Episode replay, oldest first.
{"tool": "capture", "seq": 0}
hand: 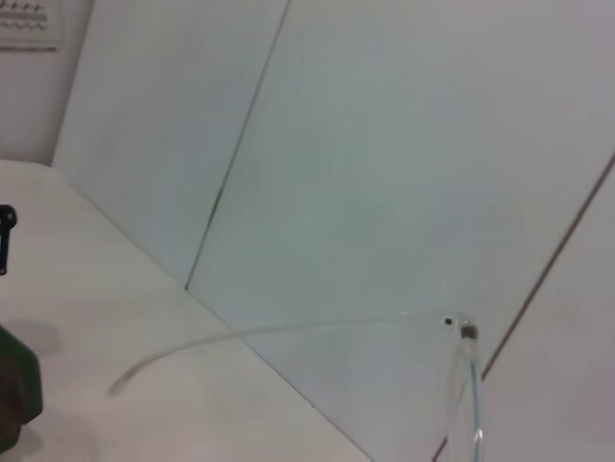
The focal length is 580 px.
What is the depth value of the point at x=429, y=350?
51.4 cm.
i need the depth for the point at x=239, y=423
57.5 cm.
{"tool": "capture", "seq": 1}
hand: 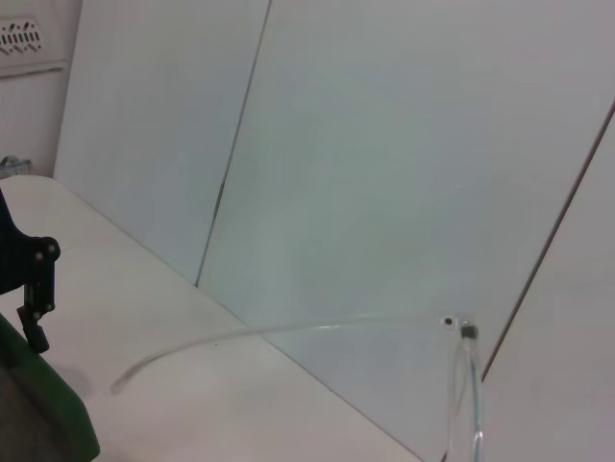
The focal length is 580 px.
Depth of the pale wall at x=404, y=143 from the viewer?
52.8 cm.
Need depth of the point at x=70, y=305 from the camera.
66.0 cm.
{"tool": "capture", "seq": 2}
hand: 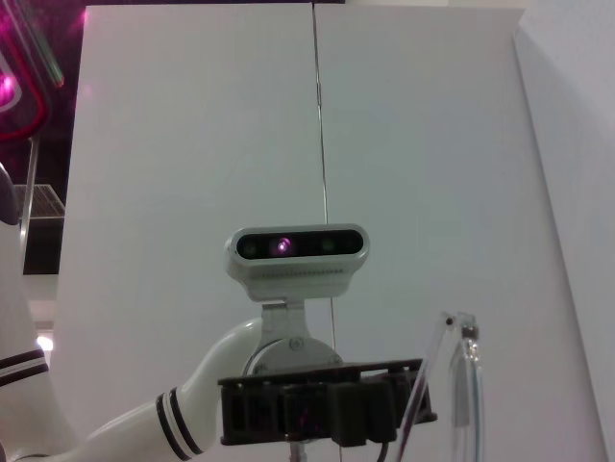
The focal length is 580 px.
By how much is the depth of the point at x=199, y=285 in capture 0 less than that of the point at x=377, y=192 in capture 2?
18.1 cm.
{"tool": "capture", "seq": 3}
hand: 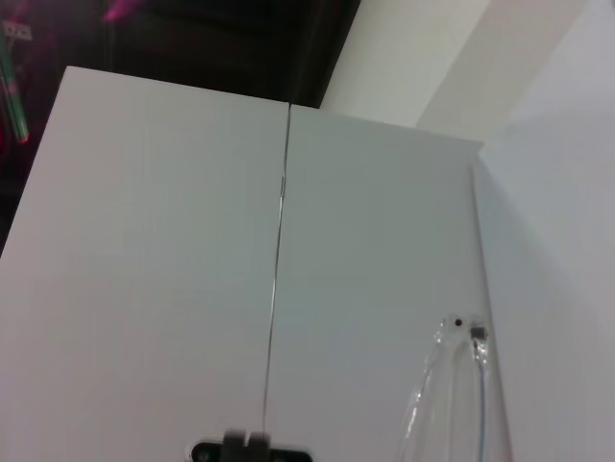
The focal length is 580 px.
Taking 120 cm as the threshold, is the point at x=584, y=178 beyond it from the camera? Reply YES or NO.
NO.
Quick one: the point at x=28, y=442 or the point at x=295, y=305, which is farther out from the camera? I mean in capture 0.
The point at x=295, y=305.
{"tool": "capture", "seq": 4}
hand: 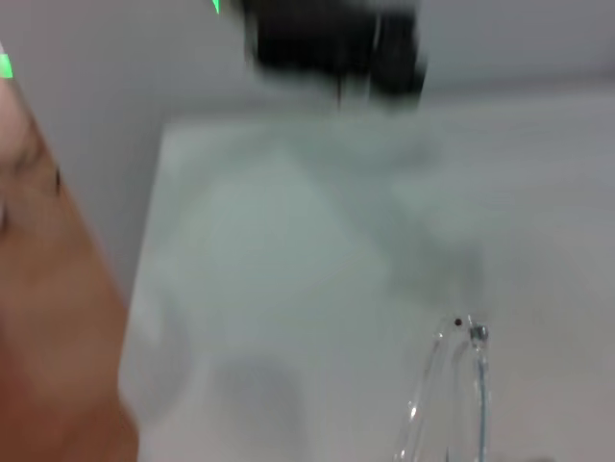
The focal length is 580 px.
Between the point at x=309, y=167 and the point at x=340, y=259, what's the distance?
13.9 cm.
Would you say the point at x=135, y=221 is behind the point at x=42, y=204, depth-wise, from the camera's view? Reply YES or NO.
NO.
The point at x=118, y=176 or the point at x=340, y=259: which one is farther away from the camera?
The point at x=118, y=176.
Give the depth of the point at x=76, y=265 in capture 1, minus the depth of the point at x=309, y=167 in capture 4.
14.9 cm.
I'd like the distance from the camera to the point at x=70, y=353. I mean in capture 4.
132.0 cm.
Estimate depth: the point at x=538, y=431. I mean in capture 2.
82.8 cm.
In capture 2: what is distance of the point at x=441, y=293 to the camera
87.8 cm.
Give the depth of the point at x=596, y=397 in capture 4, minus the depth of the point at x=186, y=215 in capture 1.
-36.4 cm.
